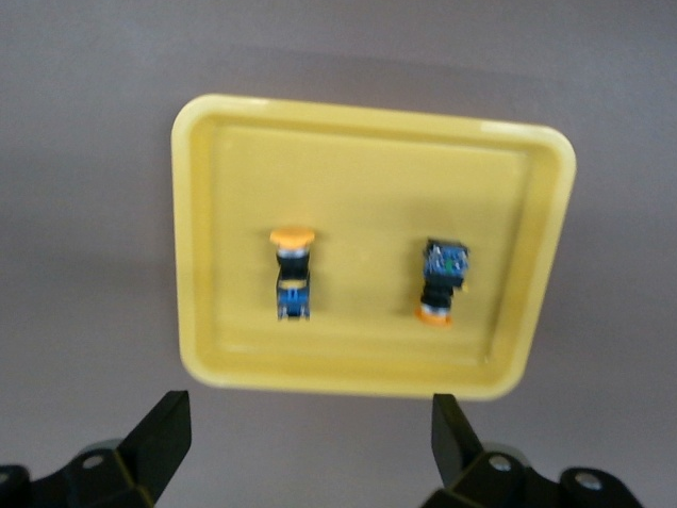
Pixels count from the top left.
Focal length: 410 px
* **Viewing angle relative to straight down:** 18 degrees
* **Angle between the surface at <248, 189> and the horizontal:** 1 degree
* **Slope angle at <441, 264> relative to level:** 13 degrees
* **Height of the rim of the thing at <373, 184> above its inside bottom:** 2.3 cm
